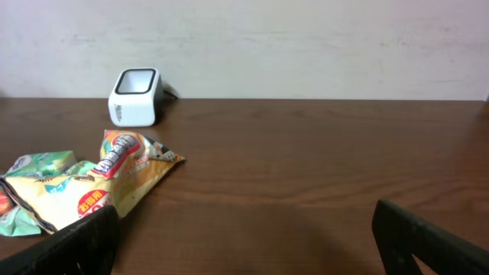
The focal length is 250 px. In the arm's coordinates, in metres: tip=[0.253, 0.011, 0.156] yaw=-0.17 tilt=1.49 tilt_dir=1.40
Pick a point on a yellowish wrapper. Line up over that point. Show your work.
Yellowish wrapper: at (59, 198)
Going straight down, the gripper lands: below the image
Gap right in the image ≈ -0.171 m
Gap up in the image ≈ 0.104 m
Image right, in the arm's axes = (cos(yaw), sin(yaw)) = (cos(-0.17), sin(-0.17)) = (0.986, -0.169)
Image up, in the arm's axes = (-sin(yaw), cos(yaw)) = (0.169, 0.986)
Move = gap right * image right + gap up * image up = -0.171 * (0.986, -0.169) + 0.104 * (0.169, 0.986) = (-0.151, 0.131) m
New position = tip + move = (0.253, 0.011) + (-0.151, 0.131) = (0.102, 0.142) m
Distance to move = sqrt((-0.151)^2 + 0.131^2) = 0.200 m
Lined up before the move (within 0.02 m)? 0.200 >= 0.02, so no
